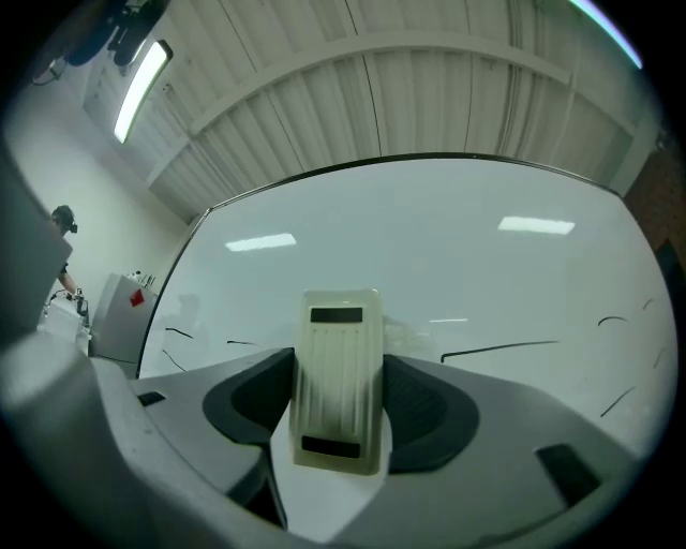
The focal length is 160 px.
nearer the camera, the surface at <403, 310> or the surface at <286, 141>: the surface at <403, 310>
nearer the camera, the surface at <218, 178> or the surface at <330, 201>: the surface at <330, 201>
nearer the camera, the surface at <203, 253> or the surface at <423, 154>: the surface at <423, 154>
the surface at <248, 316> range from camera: 151 millimetres
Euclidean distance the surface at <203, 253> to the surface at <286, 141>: 1400 millimetres
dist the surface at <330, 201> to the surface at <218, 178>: 2167 millimetres
